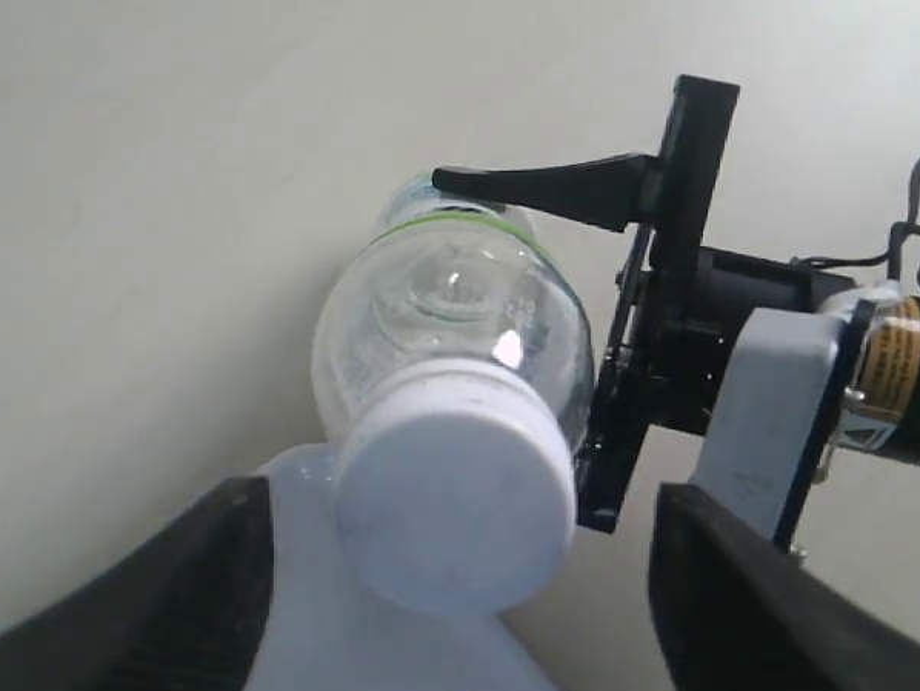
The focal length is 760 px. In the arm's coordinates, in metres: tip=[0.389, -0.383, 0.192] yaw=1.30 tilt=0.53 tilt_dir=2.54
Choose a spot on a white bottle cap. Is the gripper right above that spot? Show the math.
White bottle cap: pixel (459, 508)
Where the gripper would land: (473, 537)
Gap right in the picture ≈ -0.004 m
Gap up in the picture ≈ 0.005 m
Picture right, in the arm's axes = (cos(yaw), sin(yaw)) = (cos(1.30), sin(1.30)) = (0.267, 0.964)
Picture up, in the arm's axes = (-sin(yaw), cos(yaw)) = (-0.964, 0.267)
Move = gap right · picture right + gap up · picture up = -0.004 · (0.267, 0.964) + 0.005 · (-0.964, 0.267) = (-0.006, -0.003) m
Target = tip + move = (0.389, -0.383) + (-0.006, -0.003) = (0.383, -0.386) m
Length of the move = √((-0.006)² + (-0.003)²) = 0.007 m
Lined up (within 0.02 m)? 0.007 < 0.02, so yes
